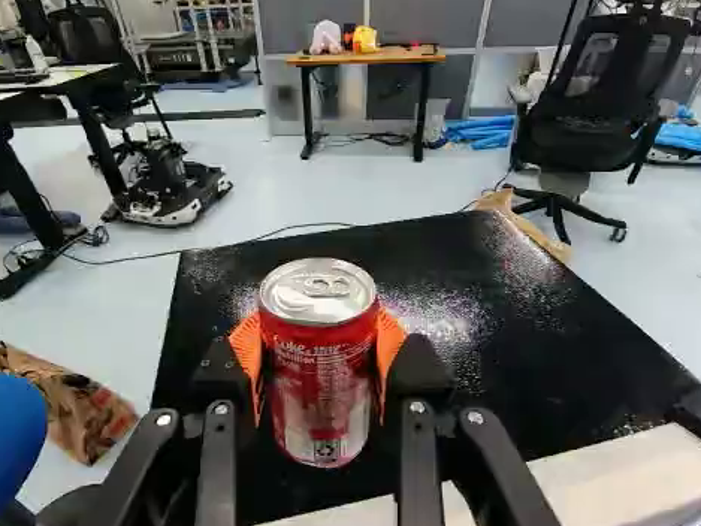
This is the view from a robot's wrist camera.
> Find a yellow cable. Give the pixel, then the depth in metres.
I can't find the yellow cable in this picture.
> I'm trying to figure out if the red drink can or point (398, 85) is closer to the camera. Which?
Pretty sure it's the red drink can.
